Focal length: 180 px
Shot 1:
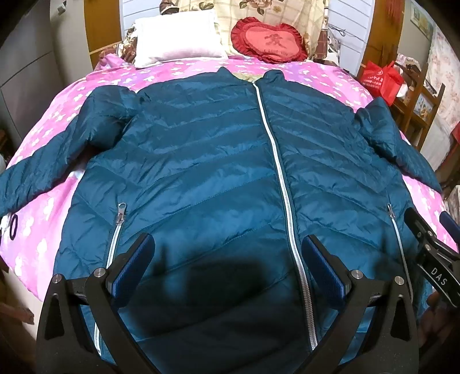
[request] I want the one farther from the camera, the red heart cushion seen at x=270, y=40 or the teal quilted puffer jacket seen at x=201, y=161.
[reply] The red heart cushion.
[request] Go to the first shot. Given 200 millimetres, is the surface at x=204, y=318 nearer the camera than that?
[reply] Yes.
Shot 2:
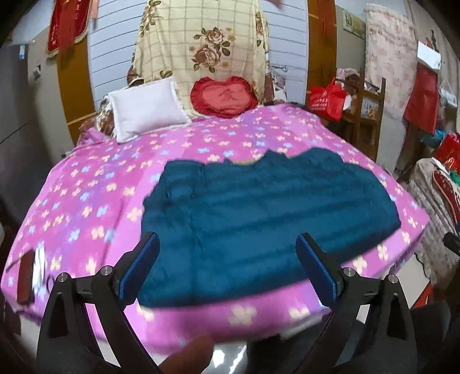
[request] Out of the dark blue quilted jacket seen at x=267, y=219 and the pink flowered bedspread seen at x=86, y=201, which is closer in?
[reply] The dark blue quilted jacket.
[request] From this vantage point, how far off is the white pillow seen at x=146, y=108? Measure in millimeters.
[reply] 815 millimetres.
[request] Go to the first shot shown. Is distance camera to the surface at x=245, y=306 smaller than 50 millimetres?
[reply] No.
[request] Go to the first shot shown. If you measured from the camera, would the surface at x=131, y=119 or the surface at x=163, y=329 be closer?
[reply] The surface at x=163, y=329.
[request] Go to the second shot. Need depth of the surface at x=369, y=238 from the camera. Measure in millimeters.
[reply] 239 millimetres.
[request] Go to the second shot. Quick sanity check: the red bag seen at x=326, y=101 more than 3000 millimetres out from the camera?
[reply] No.
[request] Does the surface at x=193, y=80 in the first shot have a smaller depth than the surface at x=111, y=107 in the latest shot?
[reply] Yes.
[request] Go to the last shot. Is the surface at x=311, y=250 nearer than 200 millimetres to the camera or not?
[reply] Yes.
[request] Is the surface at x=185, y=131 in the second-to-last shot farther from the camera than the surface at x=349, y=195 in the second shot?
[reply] No.
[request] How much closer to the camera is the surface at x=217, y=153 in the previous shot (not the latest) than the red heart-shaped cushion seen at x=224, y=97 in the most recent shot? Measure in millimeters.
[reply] 861 millimetres.
